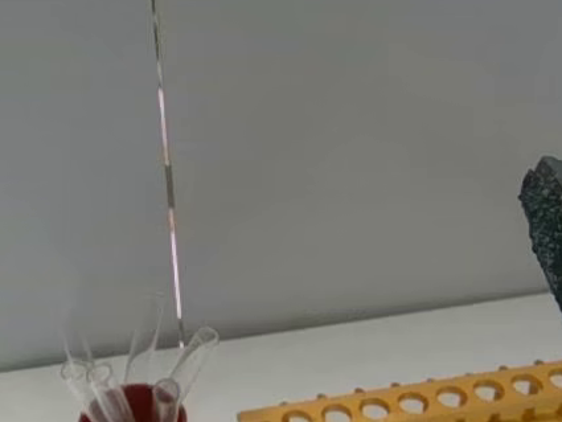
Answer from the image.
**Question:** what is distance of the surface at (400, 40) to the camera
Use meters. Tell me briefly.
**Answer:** The surface at (400, 40) sits 0.731 meters from the camera.

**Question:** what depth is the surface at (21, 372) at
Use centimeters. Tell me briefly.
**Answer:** In camera coordinates, the surface at (21, 372) has a depth of 80.1 centimeters.

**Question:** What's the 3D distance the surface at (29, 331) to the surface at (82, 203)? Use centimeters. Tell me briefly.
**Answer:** As the crow flies, the surface at (29, 331) to the surface at (82, 203) is 15.1 centimeters.

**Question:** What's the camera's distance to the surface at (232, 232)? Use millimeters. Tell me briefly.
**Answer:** In this image, the depth of the surface at (232, 232) is roughly 791 millimeters.

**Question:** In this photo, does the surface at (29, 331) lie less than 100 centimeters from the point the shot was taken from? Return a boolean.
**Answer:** True

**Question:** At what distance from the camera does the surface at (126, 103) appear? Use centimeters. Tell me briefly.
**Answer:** The range from the camera to the surface at (126, 103) is 69.6 centimeters.

